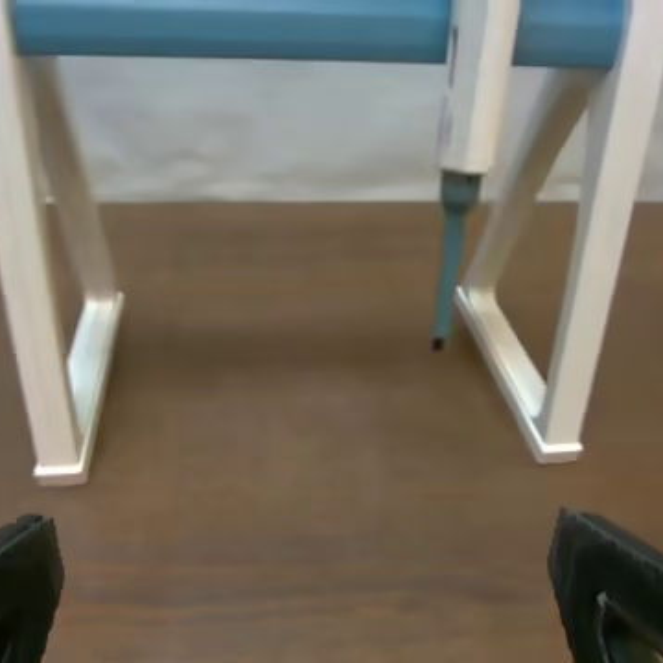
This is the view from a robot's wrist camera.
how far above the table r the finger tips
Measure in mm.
196 mm.

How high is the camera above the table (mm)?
282 mm.

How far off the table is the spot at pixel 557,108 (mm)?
179 mm.

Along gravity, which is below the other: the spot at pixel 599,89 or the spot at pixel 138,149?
The spot at pixel 138,149.

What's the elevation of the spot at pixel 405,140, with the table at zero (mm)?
63 mm.

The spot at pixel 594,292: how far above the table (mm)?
111 mm.

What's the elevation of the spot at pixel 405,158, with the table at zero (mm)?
44 mm.

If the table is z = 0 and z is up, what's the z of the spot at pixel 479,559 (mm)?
0 mm.

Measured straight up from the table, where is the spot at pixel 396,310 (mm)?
0 mm.

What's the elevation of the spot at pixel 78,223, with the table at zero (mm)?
90 mm.

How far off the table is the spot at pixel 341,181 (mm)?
20 mm.

